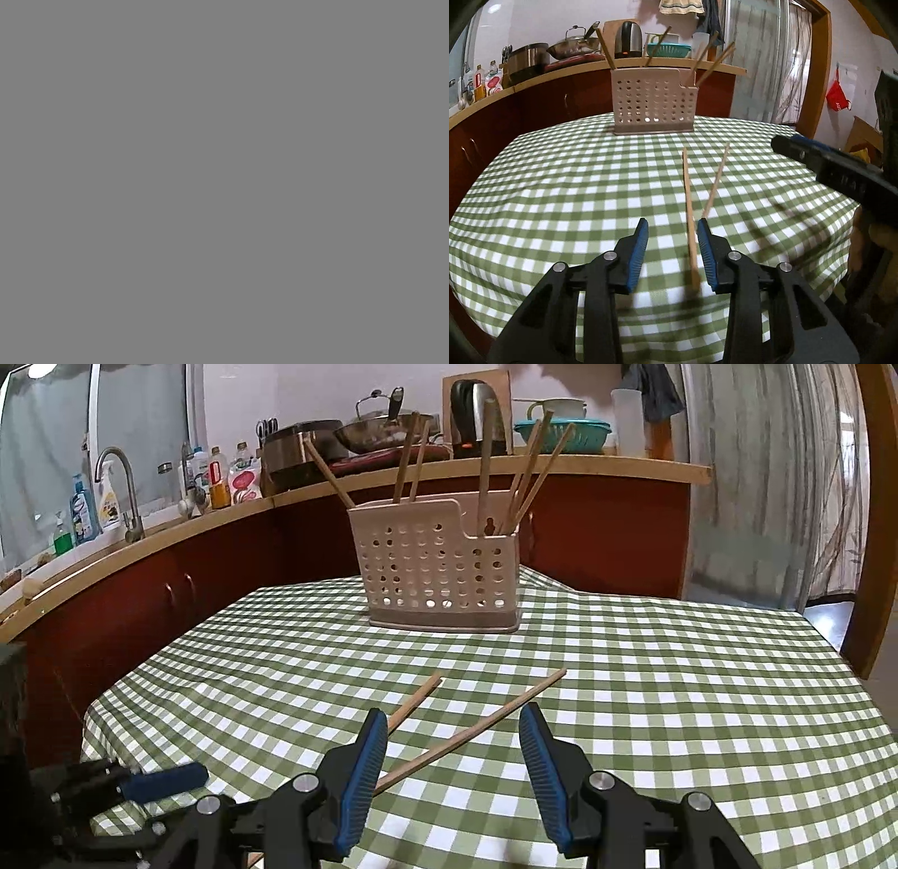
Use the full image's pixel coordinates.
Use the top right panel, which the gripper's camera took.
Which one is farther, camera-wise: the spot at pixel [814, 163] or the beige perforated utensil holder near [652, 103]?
The beige perforated utensil holder near [652, 103].
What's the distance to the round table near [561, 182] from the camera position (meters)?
Roughly 0.221 meters.
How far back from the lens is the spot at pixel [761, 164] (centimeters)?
Roughly 29.7 centimeters.
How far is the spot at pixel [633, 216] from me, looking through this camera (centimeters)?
Roughly 18.6 centimeters.
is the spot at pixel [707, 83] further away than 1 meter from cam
Nope.
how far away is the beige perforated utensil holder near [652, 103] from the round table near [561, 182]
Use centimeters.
Roughly 23.0 centimeters.
